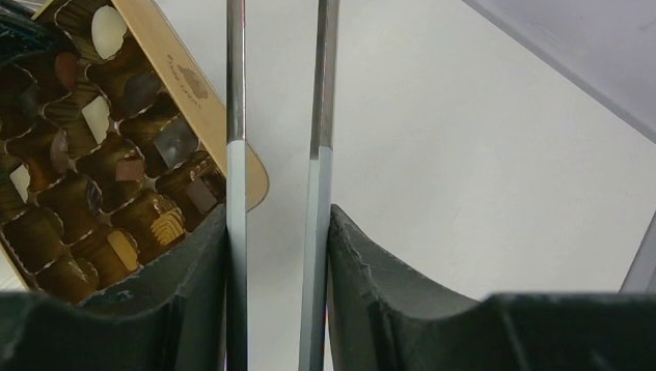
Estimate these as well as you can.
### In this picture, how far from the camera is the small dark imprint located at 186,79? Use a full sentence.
The photo places the small dark imprint located at 186,79 at a depth of 10.9 in.

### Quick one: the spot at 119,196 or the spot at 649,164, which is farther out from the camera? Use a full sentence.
Between the spot at 649,164 and the spot at 119,196, the one lying at greater depth is the spot at 649,164.

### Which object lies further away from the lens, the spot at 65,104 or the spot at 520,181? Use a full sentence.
Of the spot at 65,104 and the spot at 520,181, the camera is farther from the spot at 520,181.

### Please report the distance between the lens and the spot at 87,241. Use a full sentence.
The distance from the camera to the spot at 87,241 is 11.8 in.

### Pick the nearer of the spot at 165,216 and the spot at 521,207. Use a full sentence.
Comparing the spot at 165,216 and the spot at 521,207, the smaller distance from the camera belongs to the spot at 165,216.

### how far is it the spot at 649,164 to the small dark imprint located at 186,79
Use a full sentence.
The segment joining the spot at 649,164 and the small dark imprint located at 186,79 has a length of 20.9 in.

